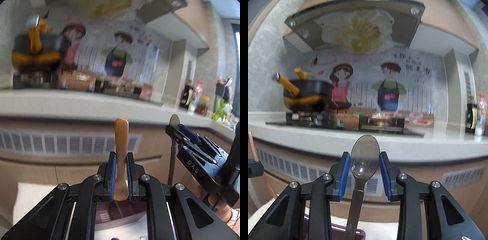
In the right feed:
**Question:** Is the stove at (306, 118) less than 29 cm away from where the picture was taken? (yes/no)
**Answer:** No.

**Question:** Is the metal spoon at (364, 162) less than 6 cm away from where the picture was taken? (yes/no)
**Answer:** No.

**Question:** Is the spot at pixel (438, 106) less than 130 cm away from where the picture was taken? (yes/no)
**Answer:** Yes.

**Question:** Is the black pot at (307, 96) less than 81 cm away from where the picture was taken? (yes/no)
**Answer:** Yes.

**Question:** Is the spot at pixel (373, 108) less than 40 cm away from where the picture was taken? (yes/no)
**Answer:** No.

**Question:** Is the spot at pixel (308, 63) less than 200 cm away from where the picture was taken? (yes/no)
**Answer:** Yes.

